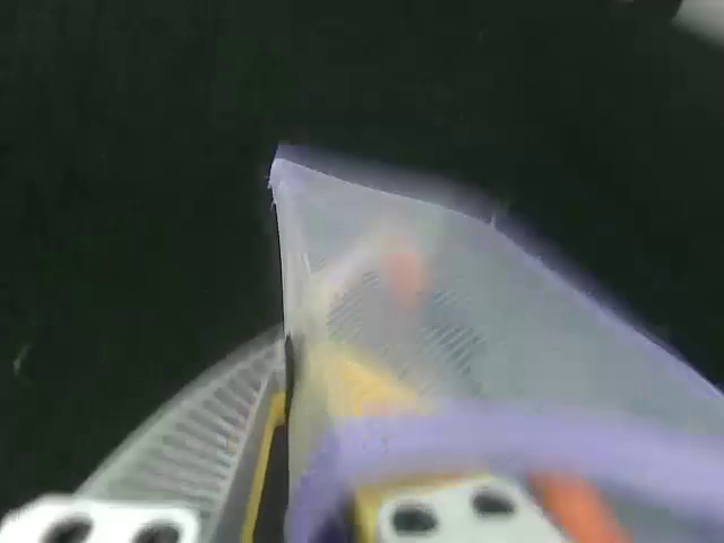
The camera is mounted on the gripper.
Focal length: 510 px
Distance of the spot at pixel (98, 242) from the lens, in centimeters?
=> 25.7 cm
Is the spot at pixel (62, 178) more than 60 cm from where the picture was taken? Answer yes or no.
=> No
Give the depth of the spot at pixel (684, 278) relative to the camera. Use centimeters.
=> 30.8 cm
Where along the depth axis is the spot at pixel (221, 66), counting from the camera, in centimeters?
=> 26.2 cm
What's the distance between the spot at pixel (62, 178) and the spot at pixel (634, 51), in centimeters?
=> 31.7 cm
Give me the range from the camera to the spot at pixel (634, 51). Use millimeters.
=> 296 mm
